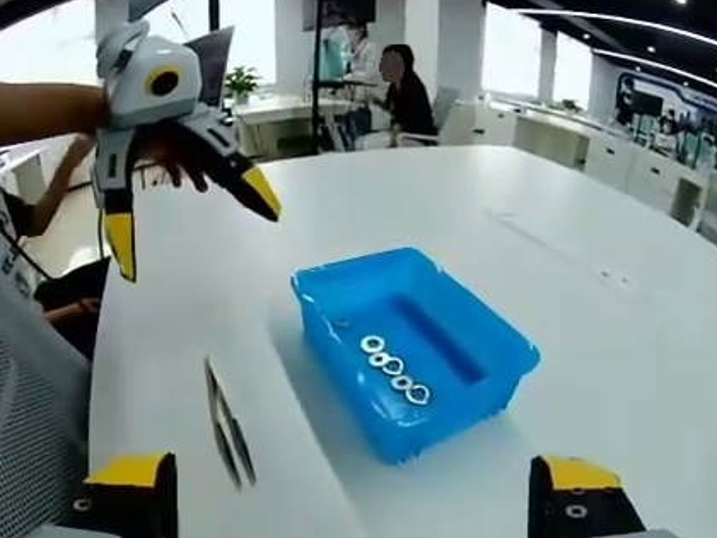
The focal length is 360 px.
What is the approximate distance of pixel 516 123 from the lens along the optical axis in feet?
9.303

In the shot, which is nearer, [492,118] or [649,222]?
[649,222]

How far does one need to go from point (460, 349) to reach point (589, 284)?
241 mm

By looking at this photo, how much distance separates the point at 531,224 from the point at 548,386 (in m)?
0.358

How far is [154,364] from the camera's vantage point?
0.879 feet

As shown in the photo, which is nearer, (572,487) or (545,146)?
(572,487)

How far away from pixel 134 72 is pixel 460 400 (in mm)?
320

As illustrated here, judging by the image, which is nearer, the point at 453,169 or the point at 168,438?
the point at 168,438

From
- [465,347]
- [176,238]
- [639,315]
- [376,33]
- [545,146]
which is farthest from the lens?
[376,33]

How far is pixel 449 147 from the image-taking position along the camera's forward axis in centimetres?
102.4

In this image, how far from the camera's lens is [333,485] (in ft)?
0.619

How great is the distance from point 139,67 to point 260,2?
4340 millimetres

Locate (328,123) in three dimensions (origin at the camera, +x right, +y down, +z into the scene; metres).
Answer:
(-0.208, -1.018, 2.386)

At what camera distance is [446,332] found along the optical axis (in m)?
0.304

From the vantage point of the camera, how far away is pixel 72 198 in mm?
3244

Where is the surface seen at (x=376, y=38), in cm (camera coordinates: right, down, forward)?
(22.4, -301.0, 402.1)

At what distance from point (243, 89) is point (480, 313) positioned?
3149mm

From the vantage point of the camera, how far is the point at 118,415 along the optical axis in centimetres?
21.6

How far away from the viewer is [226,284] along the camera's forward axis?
377mm

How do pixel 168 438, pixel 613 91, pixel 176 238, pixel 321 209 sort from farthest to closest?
pixel 613 91 → pixel 321 209 → pixel 176 238 → pixel 168 438

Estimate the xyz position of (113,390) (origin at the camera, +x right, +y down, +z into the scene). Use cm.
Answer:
(-20.4, 9.6, 23.8)

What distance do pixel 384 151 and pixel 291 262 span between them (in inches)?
24.20

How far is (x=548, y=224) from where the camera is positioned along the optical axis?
55.0cm
